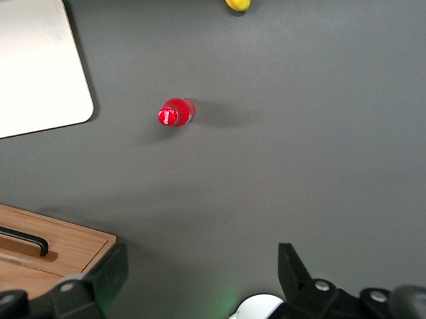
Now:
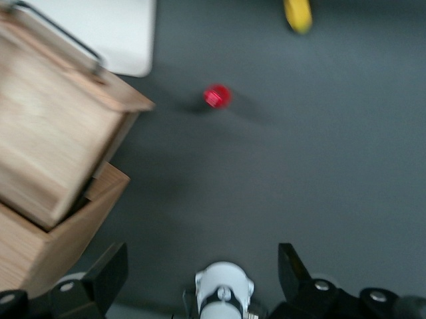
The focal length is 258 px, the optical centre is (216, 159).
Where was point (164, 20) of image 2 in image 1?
[91, 50]
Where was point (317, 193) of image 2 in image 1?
[330, 181]
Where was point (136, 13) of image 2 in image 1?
[57, 54]
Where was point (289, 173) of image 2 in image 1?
[290, 170]
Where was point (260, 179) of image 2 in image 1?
[261, 187]
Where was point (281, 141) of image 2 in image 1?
[269, 137]
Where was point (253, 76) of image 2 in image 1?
[211, 77]
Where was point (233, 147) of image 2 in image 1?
[217, 163]
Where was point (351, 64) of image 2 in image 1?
[313, 25]
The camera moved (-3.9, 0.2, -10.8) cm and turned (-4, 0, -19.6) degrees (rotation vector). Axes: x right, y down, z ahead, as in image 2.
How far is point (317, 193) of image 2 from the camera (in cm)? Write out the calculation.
Same point in image 1: (330, 181)
Lens distortion: small
Corrected for the turn = (330, 181) rotated by (4, 0, 19.6) degrees = (318, 200)
Parallax in y = 200 − 193 = 7 px, too small to triangulate
Depth by eye ≈ 71.1 cm
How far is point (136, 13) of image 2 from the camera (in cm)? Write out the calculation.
Same point in image 1: (57, 54)
Lens distortion: small
Corrected for the turn = (57, 54) rotated by (4, 0, 19.6) degrees = (100, -17)
Parallax in x = 100 − 136 = -36 px
Pixels from centre = 100 − 216 = -116 px
Depth = (focal length × move right − pixels from centre × move ahead) ÷ parallax = (258 × (-3.9) − (-116) × (-10.8)) ÷ (-36) = (-1006.2 − 1252.8) ÷ (-36) = -2259 ÷ (-36) = 62.8 cm
